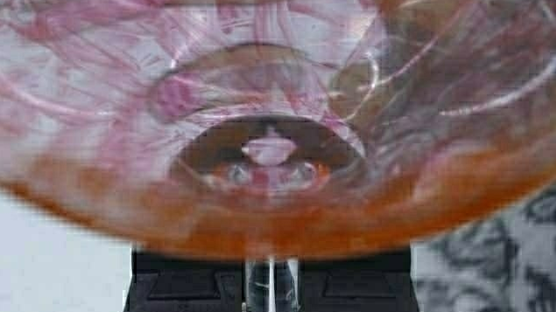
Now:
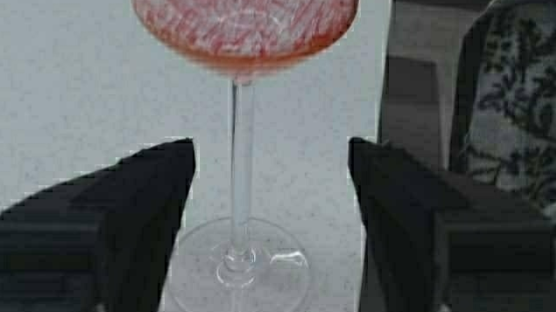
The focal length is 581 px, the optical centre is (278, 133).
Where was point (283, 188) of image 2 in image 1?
out of view
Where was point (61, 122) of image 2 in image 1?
out of view
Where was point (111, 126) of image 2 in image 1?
out of view
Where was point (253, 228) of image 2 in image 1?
out of view
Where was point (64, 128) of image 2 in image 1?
out of view
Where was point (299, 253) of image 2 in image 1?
out of view
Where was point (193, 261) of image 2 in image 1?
out of view
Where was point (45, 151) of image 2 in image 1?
out of view
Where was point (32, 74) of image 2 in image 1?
out of view
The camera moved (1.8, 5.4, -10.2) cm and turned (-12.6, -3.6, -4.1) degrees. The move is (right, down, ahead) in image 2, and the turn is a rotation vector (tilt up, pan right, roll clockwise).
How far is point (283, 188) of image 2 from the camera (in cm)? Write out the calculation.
Same point in image 1: out of view, so can't triangulate
Estimated depth ≈ 32.7 cm
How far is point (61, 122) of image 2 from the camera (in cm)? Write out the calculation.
Same point in image 1: out of view, so can't triangulate
Estimated depth ≈ 37.5 cm
